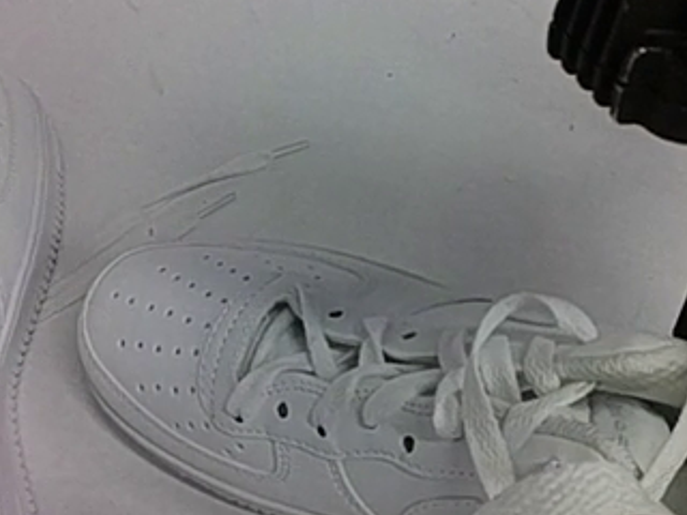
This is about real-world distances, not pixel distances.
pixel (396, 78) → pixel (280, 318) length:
17.0 centimetres.
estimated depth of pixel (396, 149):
32.6 centimetres.
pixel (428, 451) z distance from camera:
17.7 centimetres.
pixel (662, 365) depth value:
16.2 centimetres.
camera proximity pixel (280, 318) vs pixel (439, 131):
Pixel (280, 318).
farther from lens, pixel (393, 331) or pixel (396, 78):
Pixel (396, 78).
